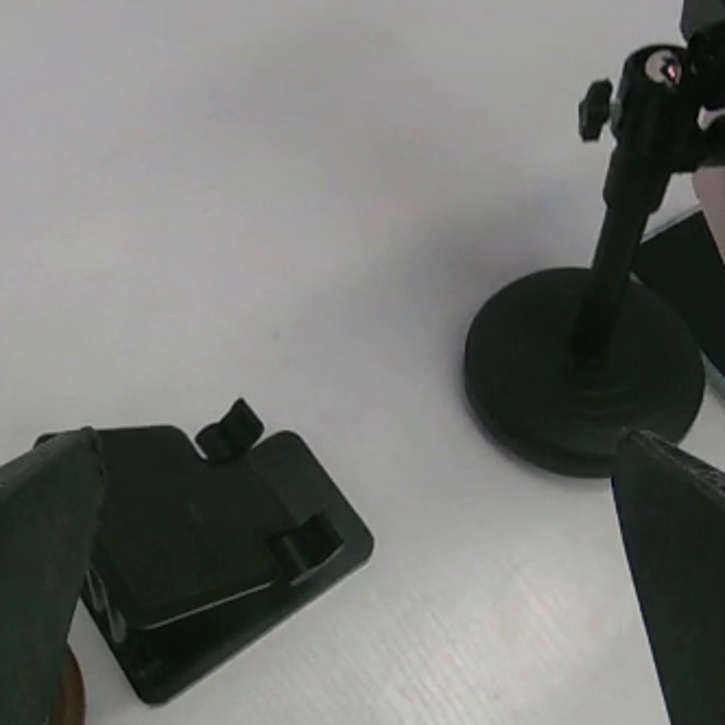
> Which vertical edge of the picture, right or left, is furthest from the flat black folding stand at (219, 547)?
Right.
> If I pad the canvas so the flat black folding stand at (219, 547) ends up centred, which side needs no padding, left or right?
Right.
